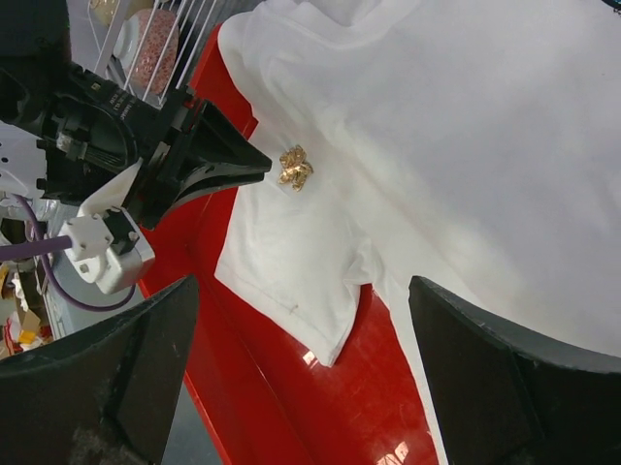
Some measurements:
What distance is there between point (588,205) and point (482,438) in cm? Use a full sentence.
The estimated distance from point (482,438) to point (588,205) is 19.7 centimeters.

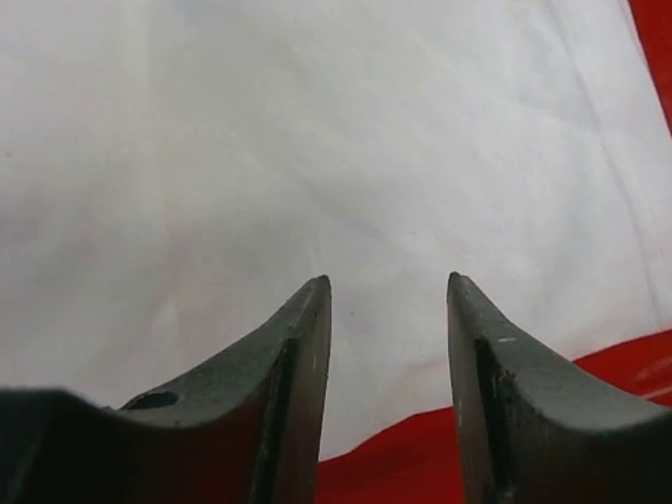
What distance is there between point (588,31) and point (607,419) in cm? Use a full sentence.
The estimated distance from point (607,419) to point (588,31) is 14.8 centimeters.

